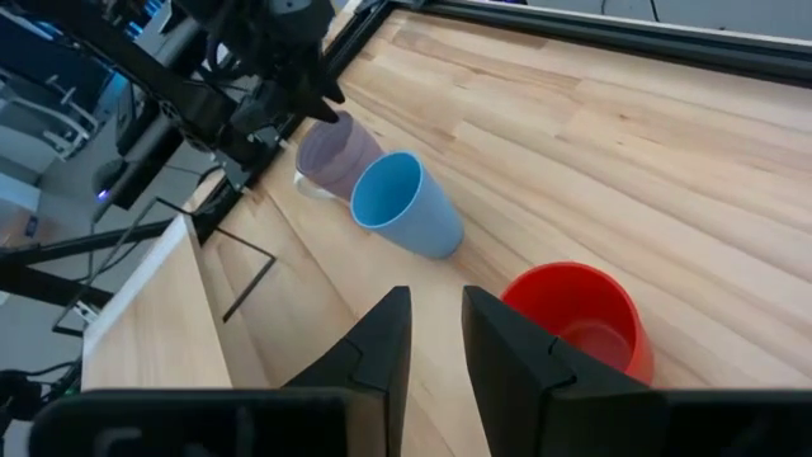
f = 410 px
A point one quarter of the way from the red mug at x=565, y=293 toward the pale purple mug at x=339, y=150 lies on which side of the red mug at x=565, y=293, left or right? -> left
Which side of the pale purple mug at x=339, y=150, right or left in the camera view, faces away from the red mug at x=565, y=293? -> left
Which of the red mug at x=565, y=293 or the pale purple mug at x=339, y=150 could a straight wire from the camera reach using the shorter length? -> the red mug
